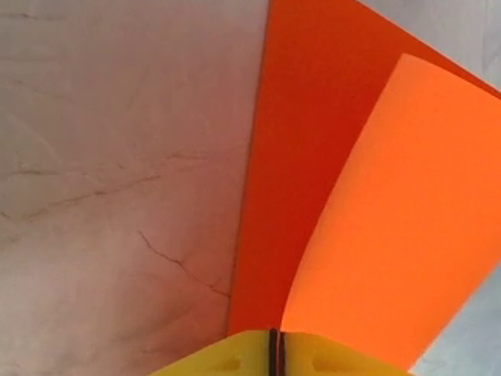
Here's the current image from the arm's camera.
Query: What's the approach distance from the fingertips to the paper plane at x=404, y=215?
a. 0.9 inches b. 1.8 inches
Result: b. 1.8 inches
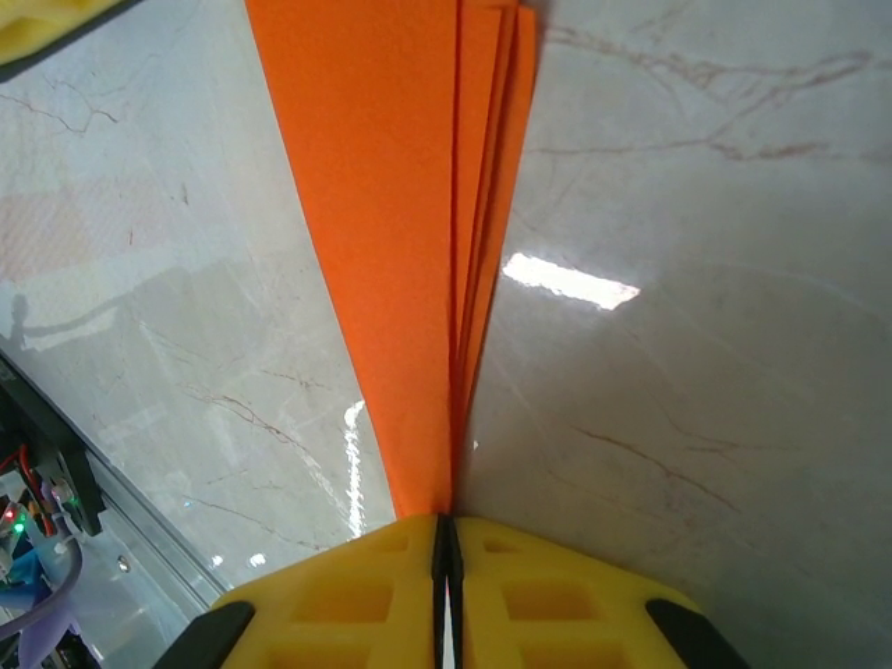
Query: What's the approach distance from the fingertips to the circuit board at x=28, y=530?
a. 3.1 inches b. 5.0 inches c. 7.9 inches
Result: c. 7.9 inches
